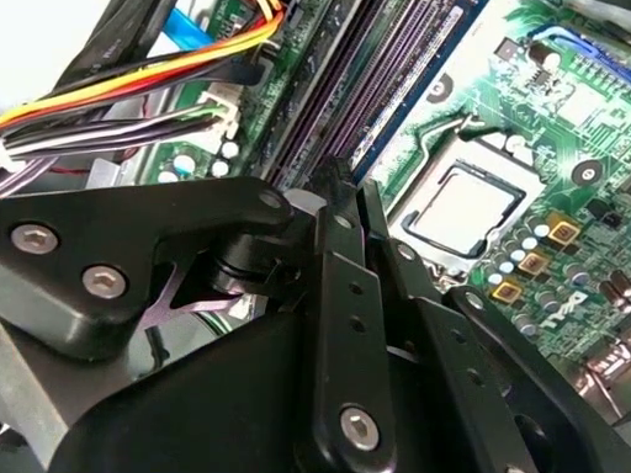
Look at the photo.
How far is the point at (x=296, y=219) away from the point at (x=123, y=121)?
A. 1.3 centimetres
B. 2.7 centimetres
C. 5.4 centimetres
C. 5.4 centimetres
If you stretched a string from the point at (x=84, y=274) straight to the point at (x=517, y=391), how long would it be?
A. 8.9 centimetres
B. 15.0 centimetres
A. 8.9 centimetres
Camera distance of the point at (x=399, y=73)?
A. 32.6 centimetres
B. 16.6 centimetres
B. 16.6 centimetres
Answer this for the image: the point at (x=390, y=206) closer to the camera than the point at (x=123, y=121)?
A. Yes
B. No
B. No
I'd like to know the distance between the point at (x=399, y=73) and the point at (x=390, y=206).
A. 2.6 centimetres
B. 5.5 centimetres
B. 5.5 centimetres
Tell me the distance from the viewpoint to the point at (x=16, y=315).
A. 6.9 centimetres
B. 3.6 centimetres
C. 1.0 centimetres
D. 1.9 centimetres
A. 6.9 centimetres
